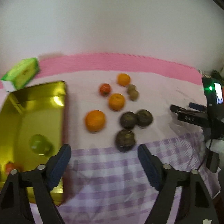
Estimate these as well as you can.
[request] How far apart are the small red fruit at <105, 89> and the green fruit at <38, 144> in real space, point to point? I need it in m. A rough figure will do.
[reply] About 0.18 meters.
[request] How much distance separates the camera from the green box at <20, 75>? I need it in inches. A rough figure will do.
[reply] About 9 inches.
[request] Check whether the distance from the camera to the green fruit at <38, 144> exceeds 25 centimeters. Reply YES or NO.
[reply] NO.
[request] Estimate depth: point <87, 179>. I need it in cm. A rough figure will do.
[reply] About 15 centimeters.
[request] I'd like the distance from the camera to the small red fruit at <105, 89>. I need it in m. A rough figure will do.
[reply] About 0.24 meters.
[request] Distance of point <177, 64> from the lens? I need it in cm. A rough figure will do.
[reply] About 47 centimeters.
